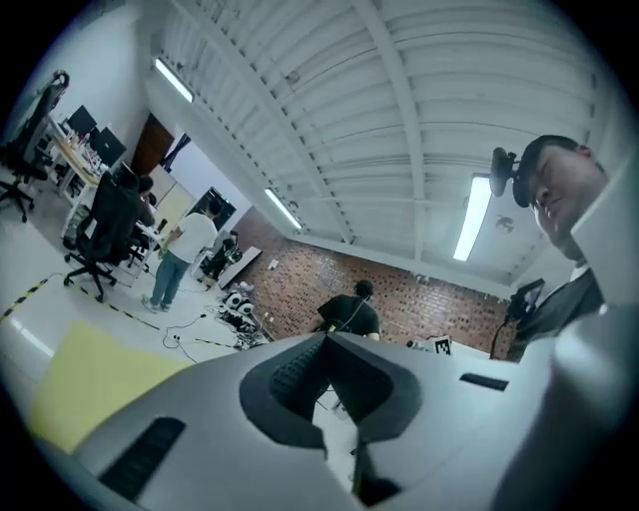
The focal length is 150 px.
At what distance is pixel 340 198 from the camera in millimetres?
2579

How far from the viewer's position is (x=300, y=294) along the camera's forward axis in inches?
136.76

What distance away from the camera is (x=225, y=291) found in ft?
14.065

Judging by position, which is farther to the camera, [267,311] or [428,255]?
[267,311]

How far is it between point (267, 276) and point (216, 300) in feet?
5.148

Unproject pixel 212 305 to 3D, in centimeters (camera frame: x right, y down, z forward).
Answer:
(-237.6, 108.4, 277.6)

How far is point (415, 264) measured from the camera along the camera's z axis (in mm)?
2593

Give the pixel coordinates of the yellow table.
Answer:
[79, 389]

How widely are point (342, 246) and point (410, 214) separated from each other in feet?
6.021

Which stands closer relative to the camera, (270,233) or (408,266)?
(408,266)

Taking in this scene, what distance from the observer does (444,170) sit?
131.0 cm

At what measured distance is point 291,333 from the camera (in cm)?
302.2

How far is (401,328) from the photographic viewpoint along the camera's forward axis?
2.132 meters

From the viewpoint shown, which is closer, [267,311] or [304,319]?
[304,319]

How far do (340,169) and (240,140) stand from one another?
2.375m

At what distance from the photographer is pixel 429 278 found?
2341mm

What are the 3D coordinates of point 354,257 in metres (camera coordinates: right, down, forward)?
(0.744, 0.045, 3.353)

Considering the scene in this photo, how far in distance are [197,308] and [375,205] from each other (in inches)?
144.70
